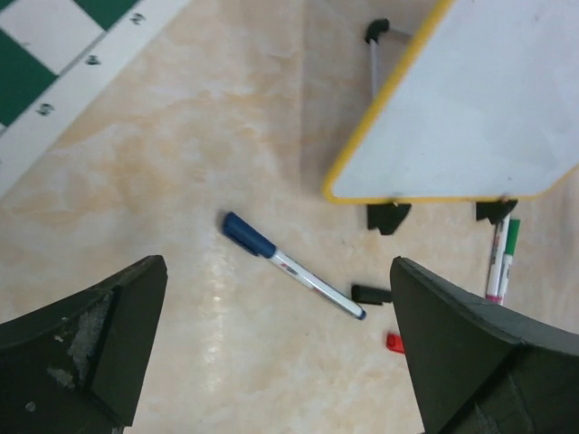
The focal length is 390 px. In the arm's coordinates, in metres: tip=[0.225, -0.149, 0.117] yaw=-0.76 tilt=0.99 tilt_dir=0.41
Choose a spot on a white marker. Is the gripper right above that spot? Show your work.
White marker: pixel (238, 230)
Where the gripper would land: (185, 249)
Gap right in the picture ≈ 0.031 m
Gap up in the picture ≈ 0.012 m
Picture right, in the arm's axes = (cos(yaw), sin(yaw)) = (cos(-0.76), sin(-0.76)) = (0.725, -0.689)
Picture up, in the arm's axes = (-sin(yaw), cos(yaw)) = (0.689, 0.725)
Move = gap right * picture right + gap up * picture up = 0.031 * (0.725, -0.689) + 0.012 * (0.689, 0.725) = (0.031, -0.013) m
Goal = tip + move = (0.225, -0.149) + (0.031, -0.013) = (0.256, -0.162) m
Length of the move = sqrt(0.031^2 + (-0.013)^2) = 0.034 m
Lined up (within 0.02 m)? 0.034 >= 0.02, so no
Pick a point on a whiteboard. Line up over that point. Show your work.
Whiteboard: pixel (517, 85)
Where the gripper would land: (185, 249)
Gap right in the picture ≈ 0.180 m
Gap up in the picture ≈ 0.104 m
Picture right, in the arm's axes = (cos(yaw), sin(yaw)) = (cos(-0.76), sin(-0.76)) = (0.725, -0.689)
Picture up, in the arm's axes = (-sin(yaw), cos(yaw)) = (0.689, 0.725)
Move = gap right * picture right + gap up * picture up = 0.180 * (0.725, -0.689) + 0.104 * (0.689, 0.725) = (0.202, -0.049) m
Goal = tip + move = (0.225, -0.149) + (0.202, -0.049) = (0.427, -0.198) m
Length of the move = sqrt(0.202^2 + (-0.049)^2) = 0.208 m
Lined up before the move (within 0.02 m)? 0.208 >= 0.02, so no
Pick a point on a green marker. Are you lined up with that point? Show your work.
Green marker: pixel (504, 271)
Where the gripper would land: (185, 249)
Gap right in the picture ≈ 0.341 m
Gap up in the picture ≈ -0.036 m
Picture right, in the arm's axes = (cos(yaw), sin(yaw)) = (cos(-0.76), sin(-0.76)) = (0.725, -0.689)
Picture up, in the arm's axes = (-sin(yaw), cos(yaw)) = (0.689, 0.725)
Move = gap right * picture right + gap up * picture up = 0.341 * (0.725, -0.689) + (-0.036) * (0.689, 0.725) = (0.222, -0.261) m
Goal = tip + move = (0.225, -0.149) + (0.222, -0.261) = (0.447, -0.410) m
Length of the move = sqrt(0.222^2 + (-0.261)^2) = 0.343 m
Lined up (within 0.02 m)? 0.343 >= 0.02, so no
